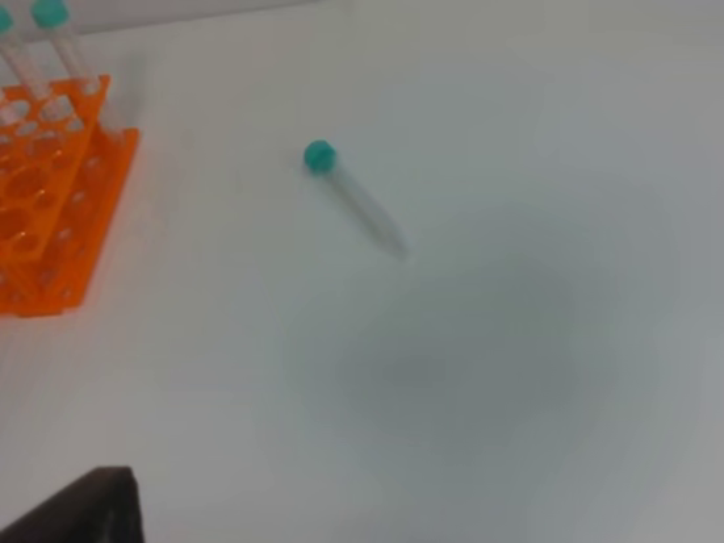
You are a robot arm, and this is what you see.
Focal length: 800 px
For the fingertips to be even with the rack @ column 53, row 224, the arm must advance 37.4 cm.
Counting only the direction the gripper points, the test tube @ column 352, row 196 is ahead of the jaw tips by 43.8 cm.
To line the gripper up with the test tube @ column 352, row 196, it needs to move 3.7 cm left.
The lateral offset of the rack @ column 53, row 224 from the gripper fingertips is 21.2 cm left.
